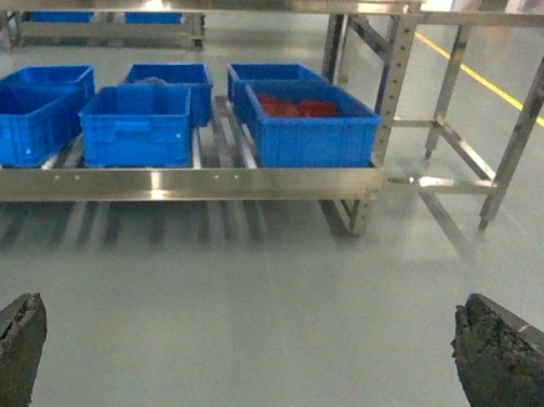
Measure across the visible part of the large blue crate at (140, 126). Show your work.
Physical size ≈ 31.0 cm
Edge pixels: (81, 126), (189, 126)
Size in the image = 189 − 81 = 108 px
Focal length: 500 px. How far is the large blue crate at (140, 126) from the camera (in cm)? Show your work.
Depth = focal length × physical size ÷ size in the image = 500 × 31.0 ÷ 108 = 143.5 cm
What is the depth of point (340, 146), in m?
1.472
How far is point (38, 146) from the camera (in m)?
1.509
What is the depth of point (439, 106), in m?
2.243
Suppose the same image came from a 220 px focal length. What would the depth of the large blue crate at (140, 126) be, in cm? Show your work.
Depth = focal length × physical size ÷ size in the image = 220 × 31.0 ÷ 108 = 63.1 cm
